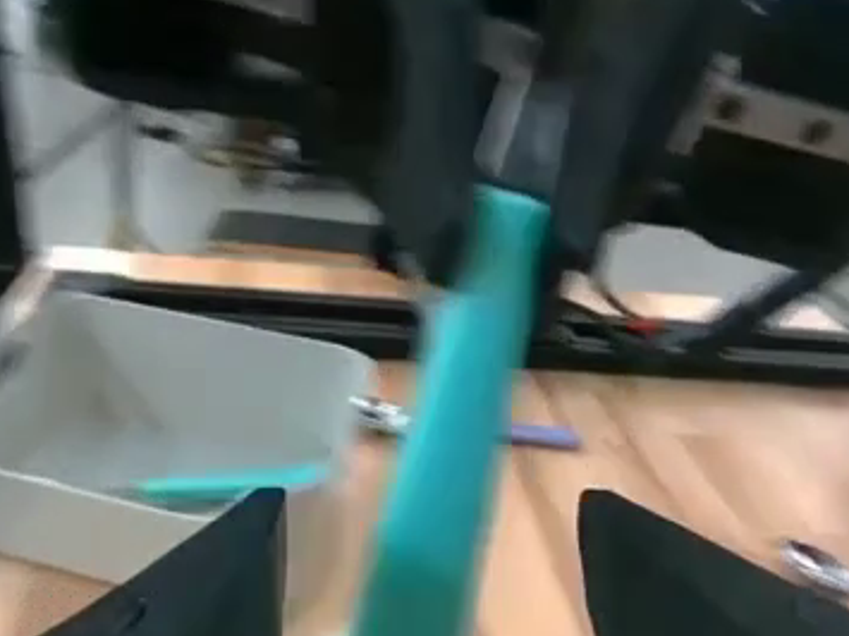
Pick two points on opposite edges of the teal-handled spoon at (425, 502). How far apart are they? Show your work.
Actual size ≈ 1.5 cm
Opposite edges: (388, 493), (490, 520)
Size in the image = √((490 - 388)² + (520 - 493)²) = 106 px
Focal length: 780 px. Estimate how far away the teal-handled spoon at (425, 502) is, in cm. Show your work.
Distance = focal length × actual size / size in the image = 780 × 1.5 / 106 = 11.0 cm
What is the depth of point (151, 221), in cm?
312.4
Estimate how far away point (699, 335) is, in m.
0.61
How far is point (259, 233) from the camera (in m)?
3.13
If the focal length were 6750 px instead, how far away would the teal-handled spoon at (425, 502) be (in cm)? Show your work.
Distance = focal length × actual size / size in the image = 6750 × 1.5 / 106 = 95.5 cm
